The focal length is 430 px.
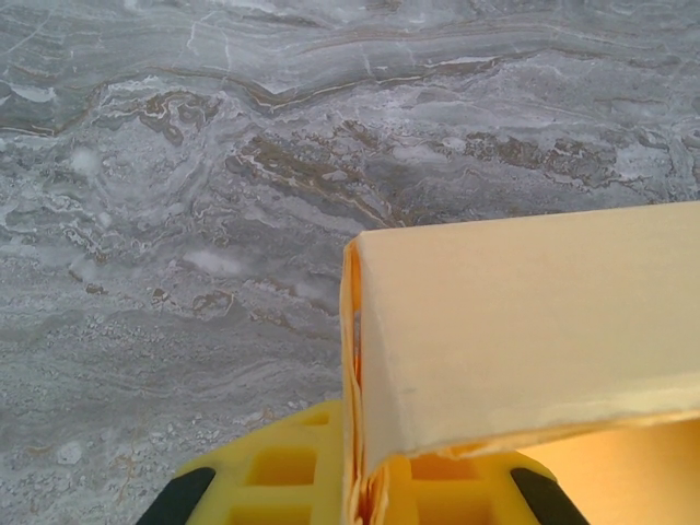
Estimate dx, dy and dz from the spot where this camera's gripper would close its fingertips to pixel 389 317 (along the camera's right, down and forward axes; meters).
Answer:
(0.005, -0.025, -0.017)

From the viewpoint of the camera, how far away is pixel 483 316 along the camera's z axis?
0.077m

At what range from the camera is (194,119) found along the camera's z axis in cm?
29.3

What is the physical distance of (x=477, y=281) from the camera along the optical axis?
8.5cm

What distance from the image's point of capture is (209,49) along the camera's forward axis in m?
0.325

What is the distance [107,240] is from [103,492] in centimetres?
13.3

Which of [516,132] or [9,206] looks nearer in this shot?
[9,206]

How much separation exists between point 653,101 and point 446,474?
41.8 cm

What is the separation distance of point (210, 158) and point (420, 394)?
0.845 ft

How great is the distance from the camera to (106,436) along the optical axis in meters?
0.204

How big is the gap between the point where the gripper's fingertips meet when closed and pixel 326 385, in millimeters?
138

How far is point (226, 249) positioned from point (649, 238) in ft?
0.696

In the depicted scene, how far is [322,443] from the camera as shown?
7.1cm

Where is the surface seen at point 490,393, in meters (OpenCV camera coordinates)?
(0.020, 0.019, 0.063)

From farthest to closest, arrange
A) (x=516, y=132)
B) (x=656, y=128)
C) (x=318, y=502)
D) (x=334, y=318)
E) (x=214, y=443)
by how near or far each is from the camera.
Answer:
(x=656, y=128)
(x=516, y=132)
(x=334, y=318)
(x=214, y=443)
(x=318, y=502)

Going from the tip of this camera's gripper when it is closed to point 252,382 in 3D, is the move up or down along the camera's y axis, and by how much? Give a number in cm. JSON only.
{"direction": "down", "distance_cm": 2.7}

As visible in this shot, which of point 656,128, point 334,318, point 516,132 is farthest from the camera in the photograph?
point 656,128

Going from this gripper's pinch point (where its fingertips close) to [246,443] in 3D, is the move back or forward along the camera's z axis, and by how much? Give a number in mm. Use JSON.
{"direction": "back", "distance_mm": 23}

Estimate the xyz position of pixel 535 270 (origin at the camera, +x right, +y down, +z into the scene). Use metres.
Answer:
(0.037, 0.002, 0.088)

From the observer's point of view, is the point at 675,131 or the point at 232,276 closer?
the point at 232,276

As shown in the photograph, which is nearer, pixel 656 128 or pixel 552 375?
pixel 552 375

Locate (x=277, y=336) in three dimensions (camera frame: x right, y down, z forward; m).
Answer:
(-0.043, 0.040, 0.235)

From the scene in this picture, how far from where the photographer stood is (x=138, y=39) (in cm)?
32.1

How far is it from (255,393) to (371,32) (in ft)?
0.984

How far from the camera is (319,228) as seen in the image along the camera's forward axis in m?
0.268

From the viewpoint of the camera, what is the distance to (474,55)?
1.178 feet

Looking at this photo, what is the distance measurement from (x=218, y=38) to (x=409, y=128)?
16.6 cm
